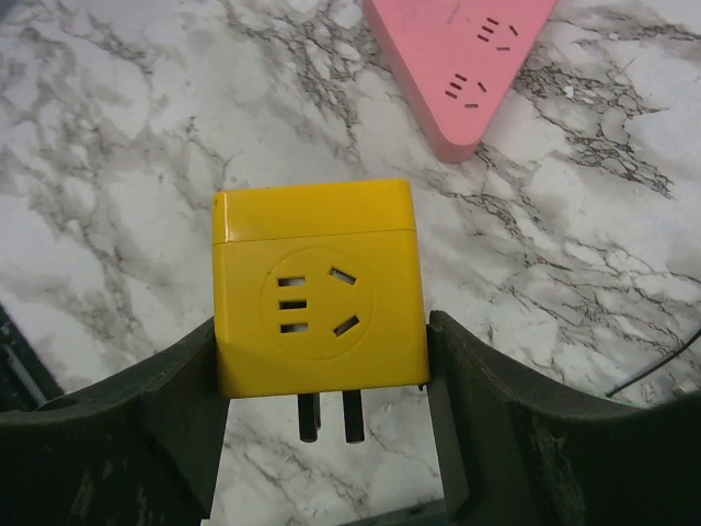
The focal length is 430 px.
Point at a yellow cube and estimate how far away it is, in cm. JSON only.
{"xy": [320, 304], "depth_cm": 11.7}
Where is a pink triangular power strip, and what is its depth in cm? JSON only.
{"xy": [456, 54], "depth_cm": 26.4}
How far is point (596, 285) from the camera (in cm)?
25.6
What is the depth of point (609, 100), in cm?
27.5
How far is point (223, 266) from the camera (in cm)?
11.9
